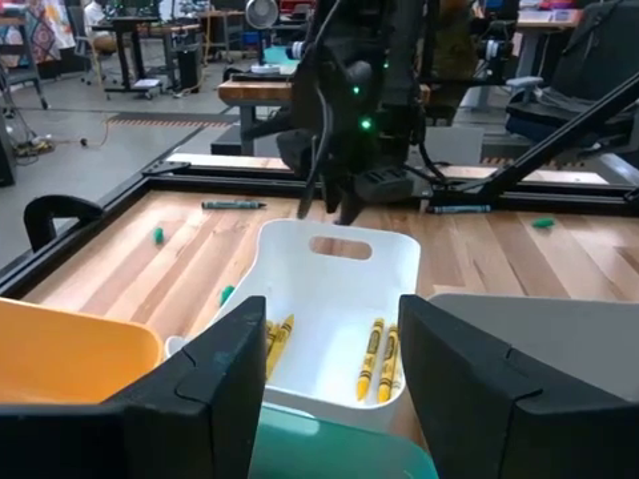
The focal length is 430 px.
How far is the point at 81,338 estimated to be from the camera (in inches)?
10.91

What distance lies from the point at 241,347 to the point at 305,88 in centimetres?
34.3

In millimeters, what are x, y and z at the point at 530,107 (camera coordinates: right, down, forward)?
(1176, -741, 2465)

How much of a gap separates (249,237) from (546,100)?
2554mm

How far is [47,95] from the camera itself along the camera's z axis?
5.101 metres

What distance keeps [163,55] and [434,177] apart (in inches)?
223.78

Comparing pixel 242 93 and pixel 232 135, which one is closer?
pixel 242 93

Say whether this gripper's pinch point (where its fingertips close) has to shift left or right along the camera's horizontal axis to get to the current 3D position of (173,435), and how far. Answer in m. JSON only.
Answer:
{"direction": "left", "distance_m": 0.019}

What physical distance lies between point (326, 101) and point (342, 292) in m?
0.176

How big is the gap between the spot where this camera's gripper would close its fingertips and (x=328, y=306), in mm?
307

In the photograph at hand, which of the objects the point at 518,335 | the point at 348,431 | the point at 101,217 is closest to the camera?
the point at 348,431

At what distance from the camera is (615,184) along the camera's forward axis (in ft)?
2.166

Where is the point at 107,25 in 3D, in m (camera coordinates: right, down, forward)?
(-2.444, -2.460, 4.815)

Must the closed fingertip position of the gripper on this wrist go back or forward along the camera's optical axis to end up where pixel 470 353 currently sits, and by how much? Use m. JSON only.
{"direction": "back", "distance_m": 0.035}

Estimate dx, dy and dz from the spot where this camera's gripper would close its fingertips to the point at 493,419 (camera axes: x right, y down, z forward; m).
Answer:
(0.022, 0.008, -0.043)

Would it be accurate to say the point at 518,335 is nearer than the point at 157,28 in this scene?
Yes

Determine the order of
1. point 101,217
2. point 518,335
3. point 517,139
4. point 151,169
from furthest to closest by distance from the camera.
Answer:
point 517,139 → point 151,169 → point 101,217 → point 518,335

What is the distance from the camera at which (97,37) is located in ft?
16.764

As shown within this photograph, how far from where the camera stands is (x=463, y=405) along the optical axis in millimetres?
75

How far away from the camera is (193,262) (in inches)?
19.10

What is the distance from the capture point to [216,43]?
5.538 m

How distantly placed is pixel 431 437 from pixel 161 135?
429.4cm

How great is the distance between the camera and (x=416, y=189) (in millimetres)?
631

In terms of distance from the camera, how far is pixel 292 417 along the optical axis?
23.4cm

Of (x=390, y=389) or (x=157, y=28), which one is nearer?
(x=390, y=389)

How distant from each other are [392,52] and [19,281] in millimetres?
428

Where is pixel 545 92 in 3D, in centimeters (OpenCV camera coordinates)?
(135.0, -88.2, 264.7)
